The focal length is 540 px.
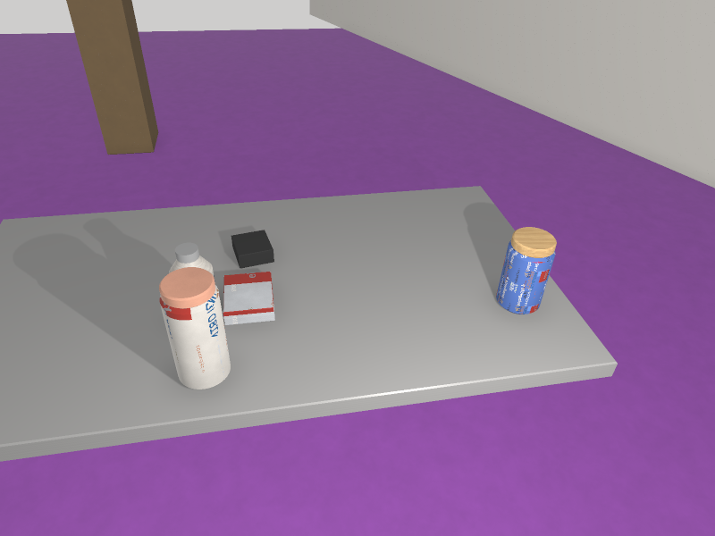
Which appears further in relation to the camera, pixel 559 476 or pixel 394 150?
pixel 394 150

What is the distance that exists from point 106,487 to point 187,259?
2.924 feet

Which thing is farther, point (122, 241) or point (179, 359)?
point (122, 241)

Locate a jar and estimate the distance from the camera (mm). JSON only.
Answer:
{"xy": [525, 270], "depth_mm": 764}

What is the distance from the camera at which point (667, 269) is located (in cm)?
209.8

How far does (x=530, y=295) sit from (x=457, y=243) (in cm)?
21.1

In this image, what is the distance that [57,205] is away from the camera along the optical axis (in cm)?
234.7

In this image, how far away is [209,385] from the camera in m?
0.68

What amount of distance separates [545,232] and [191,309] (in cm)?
49.8

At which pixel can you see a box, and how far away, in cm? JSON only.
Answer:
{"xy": [248, 298], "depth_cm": 79.1}

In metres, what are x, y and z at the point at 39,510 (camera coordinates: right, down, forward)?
(-0.740, 0.565, 1.261)

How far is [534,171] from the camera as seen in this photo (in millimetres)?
2734

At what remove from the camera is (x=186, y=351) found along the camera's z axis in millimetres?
639

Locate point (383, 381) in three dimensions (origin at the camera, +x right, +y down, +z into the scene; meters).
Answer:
(0.034, 0.147, 0.706)

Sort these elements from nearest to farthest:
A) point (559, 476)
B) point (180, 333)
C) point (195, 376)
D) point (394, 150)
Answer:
point (180, 333), point (195, 376), point (559, 476), point (394, 150)

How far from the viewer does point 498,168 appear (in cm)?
275.5

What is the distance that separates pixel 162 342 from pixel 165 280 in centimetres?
16.7

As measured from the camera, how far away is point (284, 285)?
858 millimetres

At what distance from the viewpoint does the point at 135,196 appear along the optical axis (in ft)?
7.94
